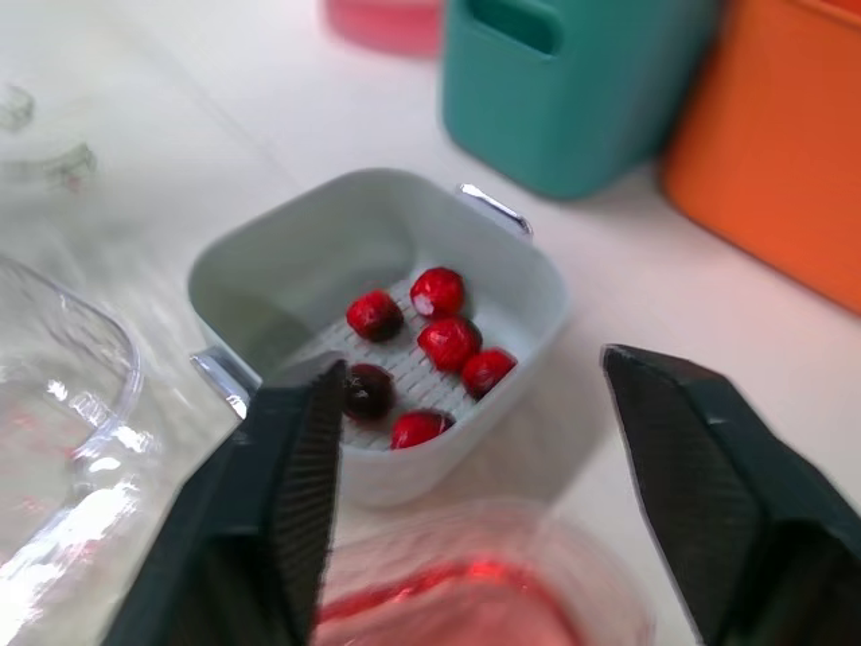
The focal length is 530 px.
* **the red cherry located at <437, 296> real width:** 3.1 centimetres
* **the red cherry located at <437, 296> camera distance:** 29.5 centimetres
